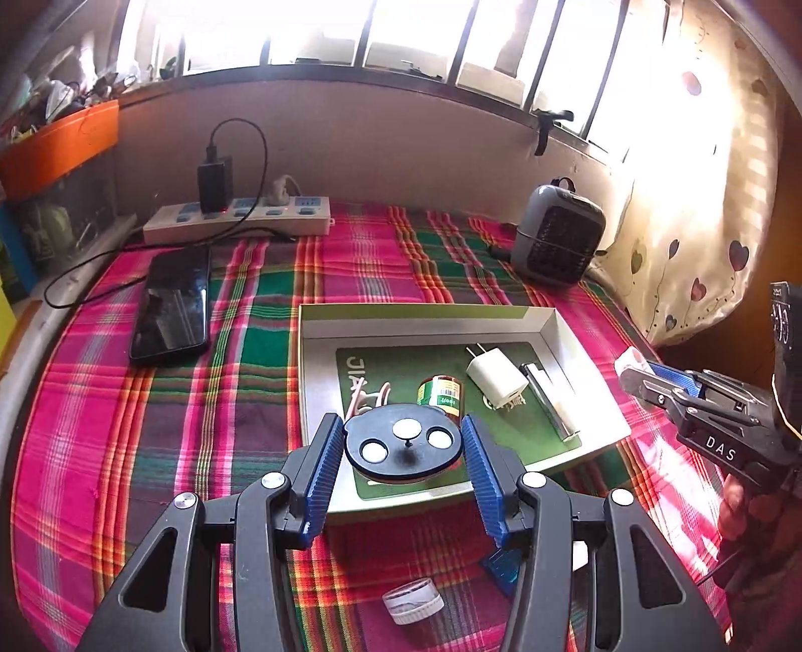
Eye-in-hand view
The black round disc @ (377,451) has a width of 4.4 centimetres.
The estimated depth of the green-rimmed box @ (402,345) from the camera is 25.4 centimetres.
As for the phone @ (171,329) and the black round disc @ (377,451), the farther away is the phone.
